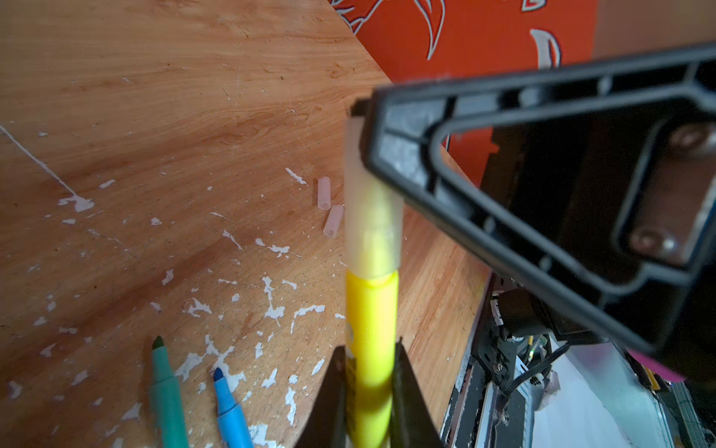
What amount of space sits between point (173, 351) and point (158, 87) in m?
0.236

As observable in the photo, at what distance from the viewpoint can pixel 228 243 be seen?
8.77 inches

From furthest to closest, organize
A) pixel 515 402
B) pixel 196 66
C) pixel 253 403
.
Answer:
pixel 515 402
pixel 196 66
pixel 253 403

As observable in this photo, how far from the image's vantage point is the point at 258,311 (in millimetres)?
212

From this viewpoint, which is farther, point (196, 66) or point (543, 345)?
point (543, 345)

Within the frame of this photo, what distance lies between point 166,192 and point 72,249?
6.7cm

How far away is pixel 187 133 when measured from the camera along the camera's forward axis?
0.247 m

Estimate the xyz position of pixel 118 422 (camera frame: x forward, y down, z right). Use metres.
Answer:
(0.146, 0.113, -0.142)

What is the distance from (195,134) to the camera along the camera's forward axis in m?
0.251

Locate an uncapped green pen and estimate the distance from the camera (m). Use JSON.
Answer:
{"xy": [166, 396], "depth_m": 0.152}

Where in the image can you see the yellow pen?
[371, 329]

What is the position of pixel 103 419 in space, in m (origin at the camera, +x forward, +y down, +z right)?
(0.144, 0.109, -0.149)

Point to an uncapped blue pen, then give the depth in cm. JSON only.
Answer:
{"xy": [230, 411], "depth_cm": 16.6}

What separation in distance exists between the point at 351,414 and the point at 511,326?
0.389 m

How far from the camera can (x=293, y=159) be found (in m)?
0.308

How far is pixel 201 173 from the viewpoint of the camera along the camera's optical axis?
9.35 inches

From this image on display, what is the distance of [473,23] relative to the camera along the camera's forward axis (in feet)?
1.690

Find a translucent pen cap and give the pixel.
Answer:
[371,224]

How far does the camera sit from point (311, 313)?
23.6 centimetres

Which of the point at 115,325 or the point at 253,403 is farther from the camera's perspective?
the point at 253,403

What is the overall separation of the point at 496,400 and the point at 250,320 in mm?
314
